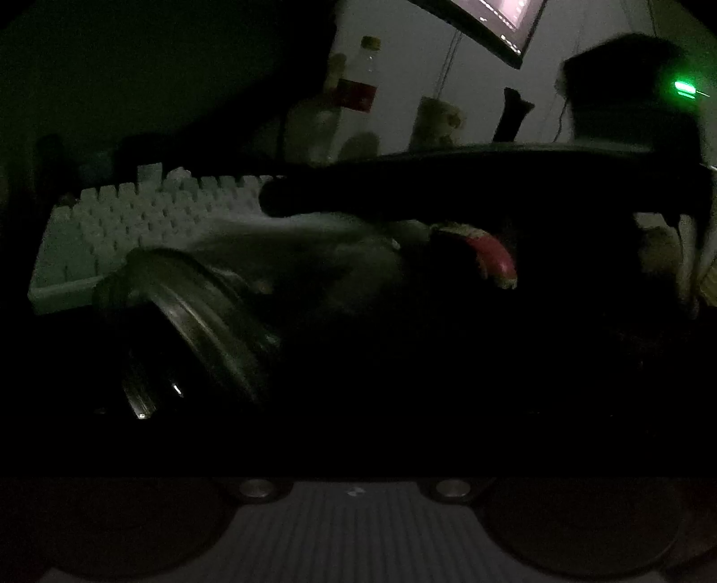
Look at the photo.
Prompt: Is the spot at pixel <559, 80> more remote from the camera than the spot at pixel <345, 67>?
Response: yes

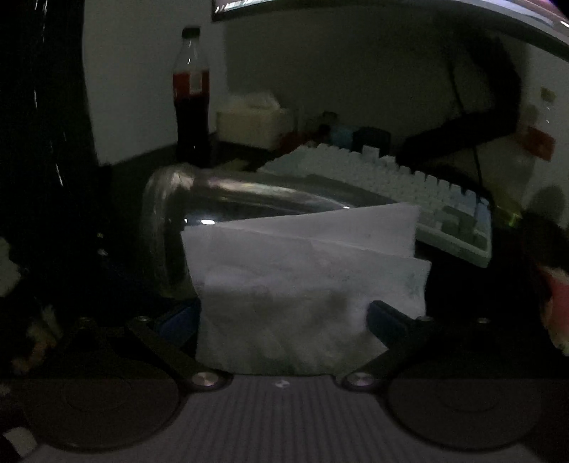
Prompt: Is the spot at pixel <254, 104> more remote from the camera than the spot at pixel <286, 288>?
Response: yes

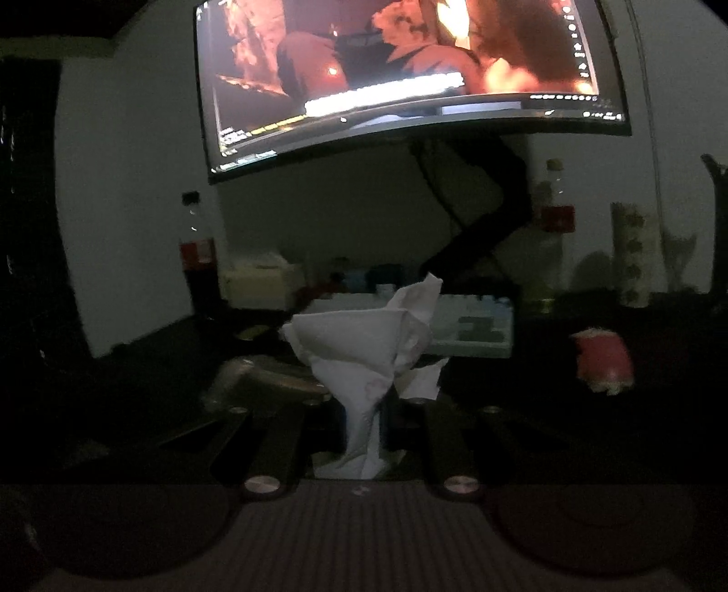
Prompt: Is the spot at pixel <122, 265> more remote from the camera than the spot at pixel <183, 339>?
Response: yes

